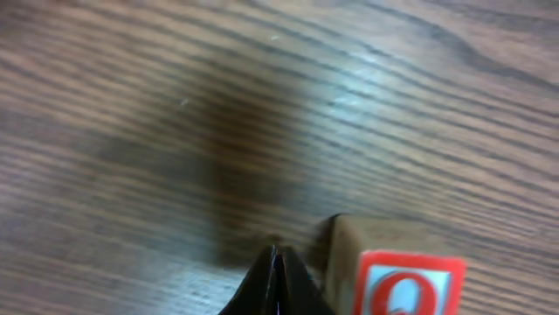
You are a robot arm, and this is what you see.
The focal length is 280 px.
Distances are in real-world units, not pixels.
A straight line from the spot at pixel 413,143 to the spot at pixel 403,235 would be 0.03 m long.
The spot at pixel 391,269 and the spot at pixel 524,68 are 0.09 m apart.
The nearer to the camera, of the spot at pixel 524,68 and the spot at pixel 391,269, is the spot at pixel 391,269.
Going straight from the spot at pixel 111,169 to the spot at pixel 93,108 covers 0.02 m.
